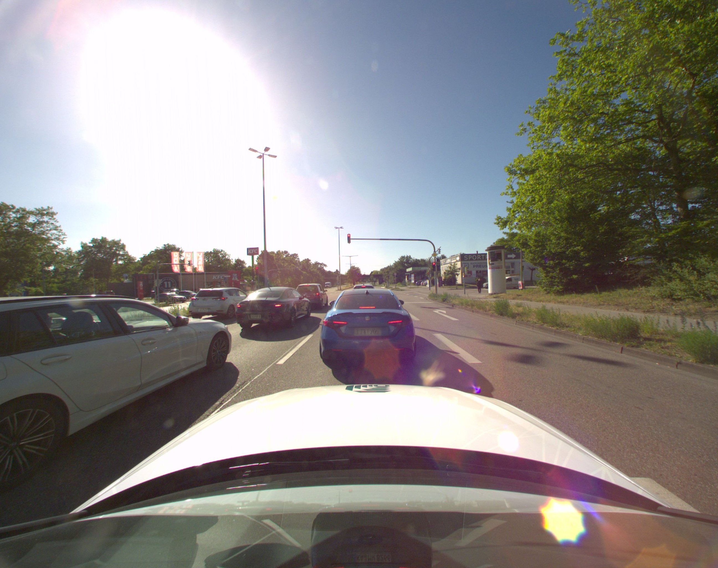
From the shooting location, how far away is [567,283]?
574 inches

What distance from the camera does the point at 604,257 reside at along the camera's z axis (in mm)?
13113

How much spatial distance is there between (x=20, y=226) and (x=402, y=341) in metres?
30.4

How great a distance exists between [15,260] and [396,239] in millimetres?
29018

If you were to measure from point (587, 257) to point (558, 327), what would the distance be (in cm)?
814

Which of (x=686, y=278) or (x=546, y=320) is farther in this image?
(x=686, y=278)

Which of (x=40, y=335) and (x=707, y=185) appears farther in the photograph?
(x=707, y=185)

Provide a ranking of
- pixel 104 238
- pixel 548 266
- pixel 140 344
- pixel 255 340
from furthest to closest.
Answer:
1. pixel 104 238
2. pixel 548 266
3. pixel 255 340
4. pixel 140 344

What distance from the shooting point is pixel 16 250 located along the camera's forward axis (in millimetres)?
19354

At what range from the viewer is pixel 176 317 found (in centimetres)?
406

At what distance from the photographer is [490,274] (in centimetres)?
2262

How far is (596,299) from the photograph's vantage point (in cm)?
1183

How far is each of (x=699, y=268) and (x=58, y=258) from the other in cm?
3913

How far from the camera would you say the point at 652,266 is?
414 inches

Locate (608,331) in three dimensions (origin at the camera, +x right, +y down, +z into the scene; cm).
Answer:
(565, 112, 620)

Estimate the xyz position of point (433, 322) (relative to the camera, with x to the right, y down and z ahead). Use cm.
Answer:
(266, 152, 1032)

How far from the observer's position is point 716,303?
8187 mm

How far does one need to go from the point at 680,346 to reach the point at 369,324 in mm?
5446

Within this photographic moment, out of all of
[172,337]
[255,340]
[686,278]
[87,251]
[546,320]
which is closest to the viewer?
[172,337]

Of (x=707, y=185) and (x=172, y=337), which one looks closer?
(x=172, y=337)

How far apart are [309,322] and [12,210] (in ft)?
88.0

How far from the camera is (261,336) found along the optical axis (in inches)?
314

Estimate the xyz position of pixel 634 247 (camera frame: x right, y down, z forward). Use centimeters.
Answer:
(1084, -136, 1078)
